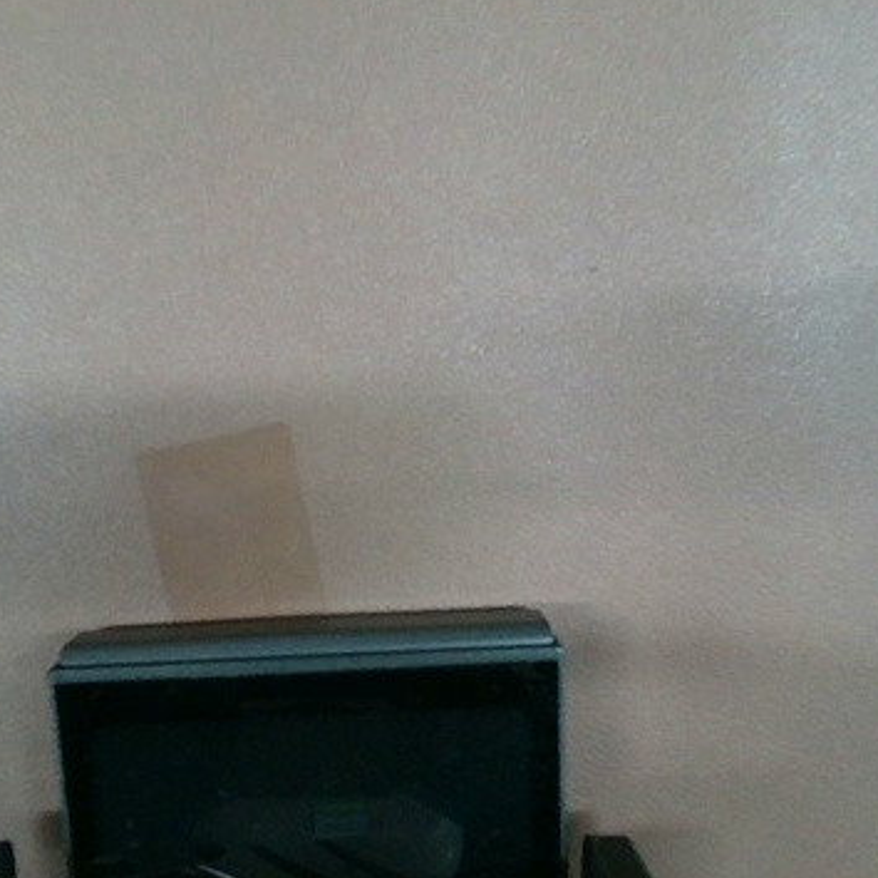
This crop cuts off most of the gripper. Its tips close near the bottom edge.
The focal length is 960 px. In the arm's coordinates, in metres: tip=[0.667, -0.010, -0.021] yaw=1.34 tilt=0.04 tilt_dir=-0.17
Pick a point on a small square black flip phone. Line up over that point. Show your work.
Small square black flip phone: at (308, 844)
Going straight down, the gripper lands at: (304, 857)
Gap right in the picture ~ 0.002 m
Gap up in the picture ~ 0.016 m
Picture right, in the arm's axes = (cos(yaw), sin(yaw)) = (cos(1.34), sin(1.34)) = (0.229, 0.973)
Picture up, in the arm's axes = (-sin(yaw), cos(yaw)) = (-0.973, 0.229)
Move = gap right * picture right + gap up * picture up = 0.002 * (0.229, 0.973) + 0.016 * (-0.973, 0.229) = (-0.015, 0.006) m
Target = tip + move = (0.667, -0.010) + (-0.015, 0.006) = (0.652, -0.004) m
Distance to move = sqrt((-0.015)**2 + 0.006**2) = 0.016 m
Lined up before the move (within 0.02 m)? 0.016 < 0.02, so yes
